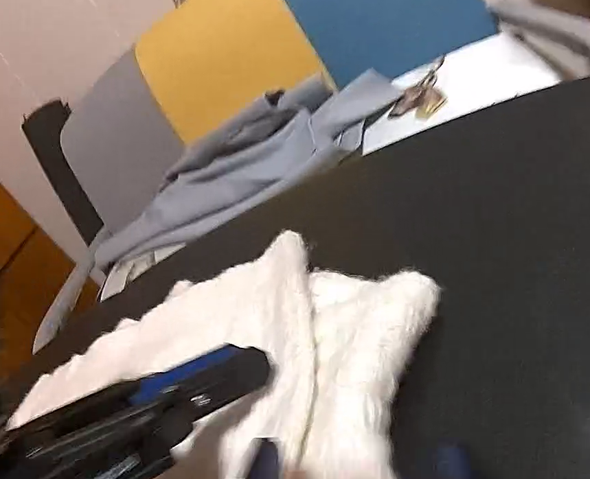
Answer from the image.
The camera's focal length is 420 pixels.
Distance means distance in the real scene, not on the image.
range the spot at pixel (455, 285) to the spot at pixel (360, 221) ... 10.3 cm
the spot at pixel (112, 167) depth from viewpoint ... 103.0 cm
Euclidean distance the spot at pixel (165, 50) to the spot at pixel (112, 167) ... 32.7 cm
the spot at pixel (455, 285) camera depth ... 17.9 cm
depth to the spot at pixel (47, 303) ... 148.3 cm
sensor-to-spot at pixel (360, 221) distance ... 27.2 cm
